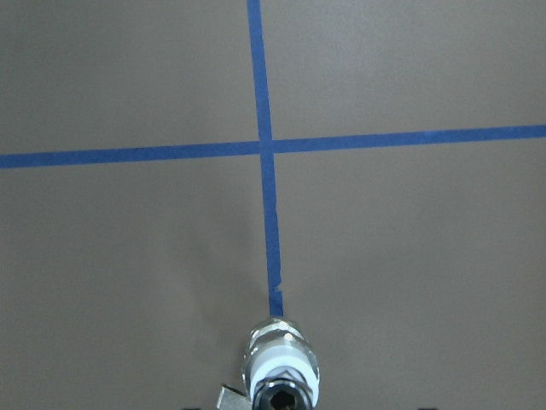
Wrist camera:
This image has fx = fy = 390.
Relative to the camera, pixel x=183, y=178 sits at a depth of 11.3 inches.
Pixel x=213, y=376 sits 10.9 inches from the camera.
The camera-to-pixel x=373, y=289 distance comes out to 11.4 inches.
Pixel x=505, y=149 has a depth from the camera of 12.0 inches.
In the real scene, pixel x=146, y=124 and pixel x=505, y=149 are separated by 10.8 inches, point to point.
